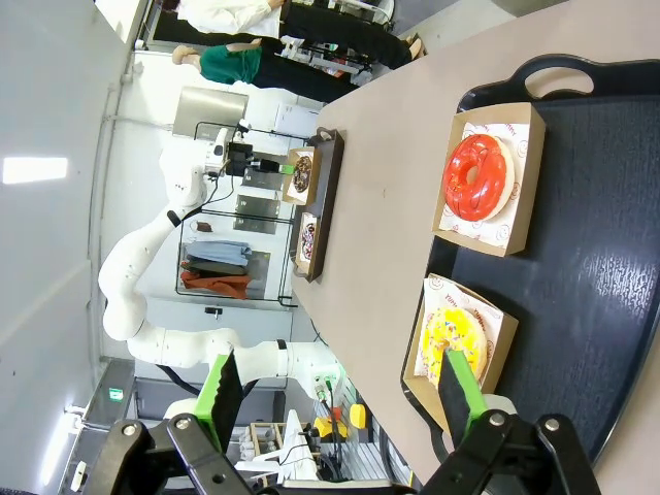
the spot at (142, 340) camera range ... 0.922 metres.
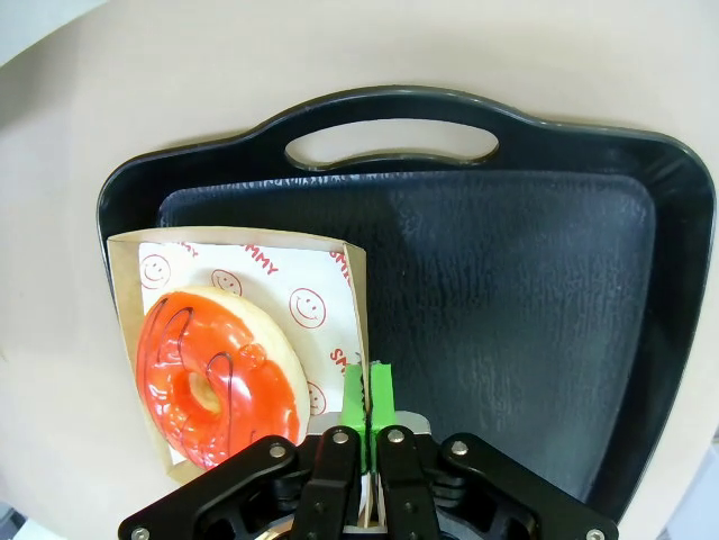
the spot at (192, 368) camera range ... 0.146 metres.
